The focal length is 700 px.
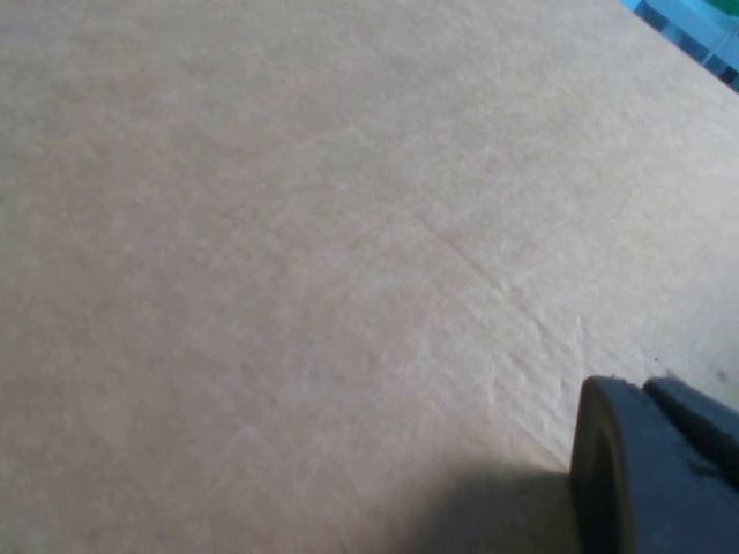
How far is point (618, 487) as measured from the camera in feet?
0.281

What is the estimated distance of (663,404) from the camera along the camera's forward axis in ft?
0.337

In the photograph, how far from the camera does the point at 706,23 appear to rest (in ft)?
2.904

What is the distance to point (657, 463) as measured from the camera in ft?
0.288

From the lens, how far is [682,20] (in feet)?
2.970

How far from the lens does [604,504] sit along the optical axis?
101 millimetres

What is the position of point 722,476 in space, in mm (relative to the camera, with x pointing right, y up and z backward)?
(44, -23, -86)

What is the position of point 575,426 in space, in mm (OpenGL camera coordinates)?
(38, -25, -125)

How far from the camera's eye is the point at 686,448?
0.302 ft

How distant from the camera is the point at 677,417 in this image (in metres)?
0.101

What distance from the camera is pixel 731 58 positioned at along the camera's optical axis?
87.3 cm
